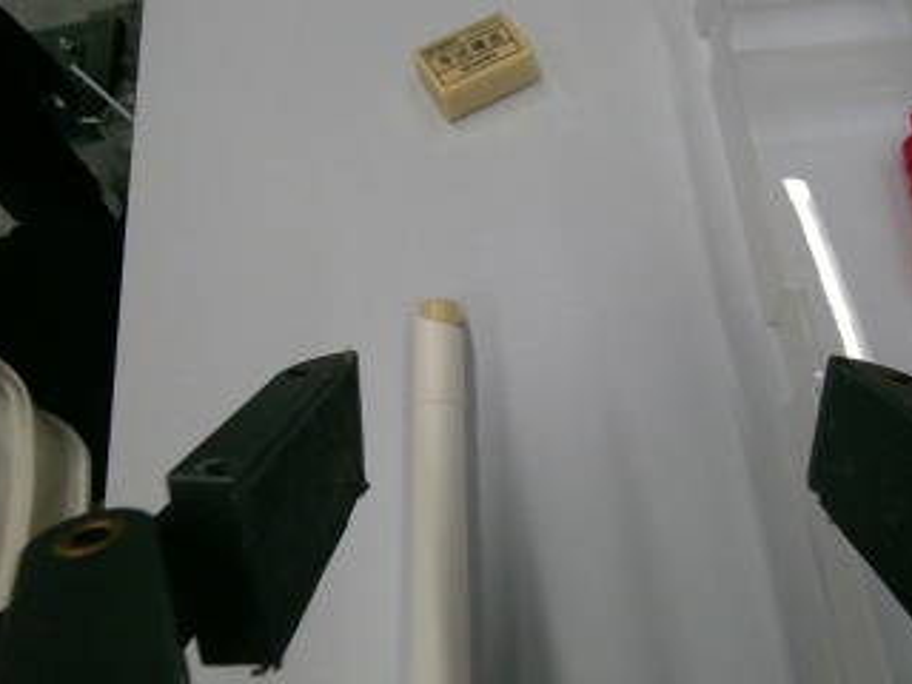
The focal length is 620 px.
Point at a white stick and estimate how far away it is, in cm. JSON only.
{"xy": [440, 474], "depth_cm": 14.1}
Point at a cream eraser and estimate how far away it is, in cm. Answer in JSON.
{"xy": [474, 64], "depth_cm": 18.7}
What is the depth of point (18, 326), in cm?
29.4
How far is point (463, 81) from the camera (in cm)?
18.5
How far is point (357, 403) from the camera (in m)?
0.093
